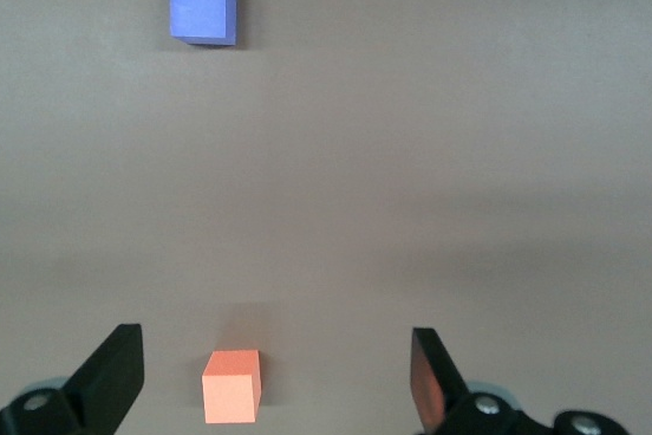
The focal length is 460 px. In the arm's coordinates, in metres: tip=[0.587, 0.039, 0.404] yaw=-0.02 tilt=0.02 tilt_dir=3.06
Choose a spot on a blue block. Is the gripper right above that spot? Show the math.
Blue block: pixel (202, 2)
Spot straight below the gripper: (306, 180)
Offset right in the image ≈ -0.106 m
Offset up in the image ≈ 0.200 m
Image right, in the arm's axes = (cos(yaw), sin(yaw)) = (cos(-0.02), sin(-0.02)) = (1.000, -0.020)
Image up, in the arm's axes = (-sin(yaw), cos(yaw)) = (0.020, 1.000)
Move = offset right · image right + offset up · image up = -0.106 · (1.000, -0.020) + 0.200 · (0.020, 1.000) = (-0.102, 0.202) m
Goal = tip + move = (0.587, 0.039) + (-0.102, 0.202) = (0.485, 0.241) m
Length of the move = √((-0.102)² + 0.202²) = 0.226 m
Lined up (within 0.02 m)? 0.226 ≥ 0.02, so no
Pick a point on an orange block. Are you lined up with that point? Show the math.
Orange block: pixel (230, 380)
Spot straight below the gripper: (306, 180)
Offset right in the image ≈ -0.092 m
Offset up in the image ≈ -0.235 m
Image right, in the arm's axes = (cos(yaw), sin(yaw)) = (cos(-0.02), sin(-0.02)) = (1.000, -0.020)
Image up, in the arm's axes = (-sin(yaw), cos(yaw)) = (0.020, 1.000)
Move = offset right · image right + offset up · image up = -0.092 · (1.000, -0.020) + (-0.235) · (0.020, 1.000) = (-0.097, -0.233) m
Goal = tip + move = (0.587, 0.039) + (-0.097, -0.233) = (0.490, -0.194) m
Length of the move = √((-0.097)² + (-0.233)²) = 0.252 m
Lined up (within 0.02 m)? 0.252 ≥ 0.02, so no
